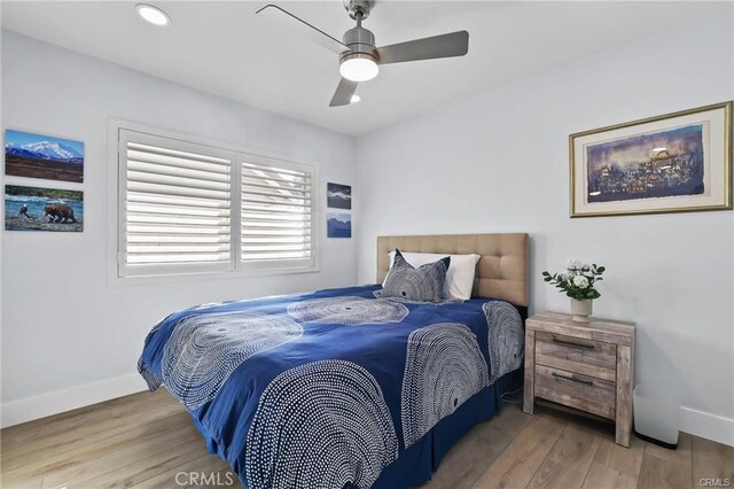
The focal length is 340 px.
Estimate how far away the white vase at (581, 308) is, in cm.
226.6
